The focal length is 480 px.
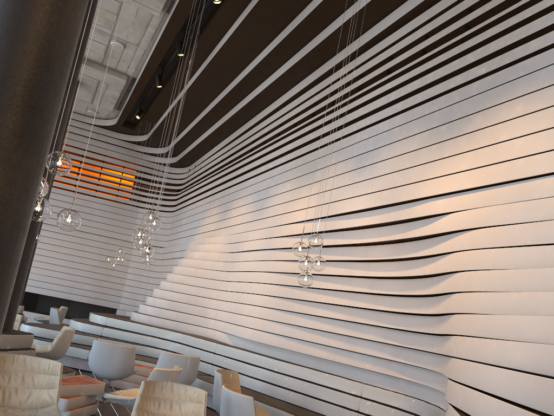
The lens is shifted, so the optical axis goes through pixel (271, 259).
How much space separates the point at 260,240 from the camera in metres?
7.78

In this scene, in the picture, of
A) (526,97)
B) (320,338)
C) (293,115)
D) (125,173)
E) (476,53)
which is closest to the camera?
(526,97)

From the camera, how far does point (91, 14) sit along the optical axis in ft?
20.2

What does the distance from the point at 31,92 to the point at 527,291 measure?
3229mm

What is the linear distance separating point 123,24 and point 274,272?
5.38 meters

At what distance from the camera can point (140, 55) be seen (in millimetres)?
9646

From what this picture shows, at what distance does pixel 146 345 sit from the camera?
8.72m

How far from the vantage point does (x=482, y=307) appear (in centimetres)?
366

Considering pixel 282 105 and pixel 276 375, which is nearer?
pixel 276 375

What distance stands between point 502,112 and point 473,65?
789mm

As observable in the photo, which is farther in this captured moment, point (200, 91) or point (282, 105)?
point (200, 91)

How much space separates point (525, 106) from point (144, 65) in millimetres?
8000

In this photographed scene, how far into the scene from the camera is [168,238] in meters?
13.5

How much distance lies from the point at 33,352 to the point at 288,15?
5.73 meters

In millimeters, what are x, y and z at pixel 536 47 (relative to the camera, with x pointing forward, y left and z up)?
(3832, -2133, 1699)

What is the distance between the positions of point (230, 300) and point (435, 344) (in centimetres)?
434

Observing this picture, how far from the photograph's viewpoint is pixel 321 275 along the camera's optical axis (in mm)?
6372

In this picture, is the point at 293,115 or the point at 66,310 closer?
the point at 293,115

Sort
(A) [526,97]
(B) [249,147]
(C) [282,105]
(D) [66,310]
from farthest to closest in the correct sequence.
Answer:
(D) [66,310], (B) [249,147], (C) [282,105], (A) [526,97]

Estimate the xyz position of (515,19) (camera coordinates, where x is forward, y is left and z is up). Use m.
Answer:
(4.10, -2.10, 2.06)

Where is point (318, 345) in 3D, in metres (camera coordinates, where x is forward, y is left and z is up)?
(6.41, -0.64, -1.15)

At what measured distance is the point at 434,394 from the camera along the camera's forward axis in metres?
5.09

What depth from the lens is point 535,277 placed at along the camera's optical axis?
10.9 feet
